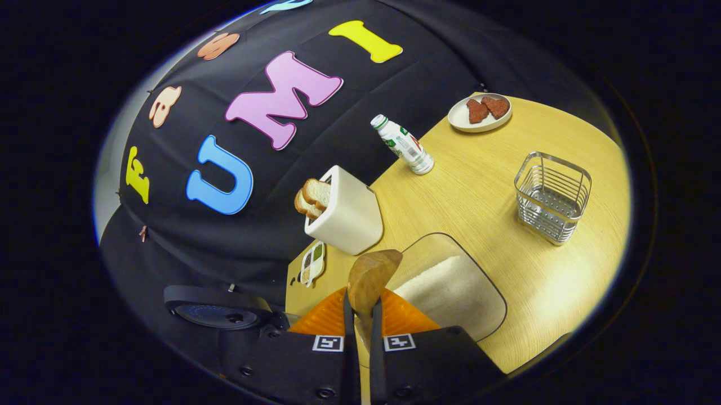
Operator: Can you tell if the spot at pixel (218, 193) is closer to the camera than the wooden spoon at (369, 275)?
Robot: No
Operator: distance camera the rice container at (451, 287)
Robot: I'd say 22.4 centimeters.
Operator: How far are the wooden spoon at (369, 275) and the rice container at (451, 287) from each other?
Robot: Somewhere around 19.8 centimeters.
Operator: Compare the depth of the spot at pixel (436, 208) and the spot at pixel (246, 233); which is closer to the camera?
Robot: Closer: the spot at pixel (436, 208)
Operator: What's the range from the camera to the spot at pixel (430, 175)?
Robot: That's 44.0 centimeters.
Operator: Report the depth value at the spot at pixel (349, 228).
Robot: Somewhere near 38.4 centimeters.
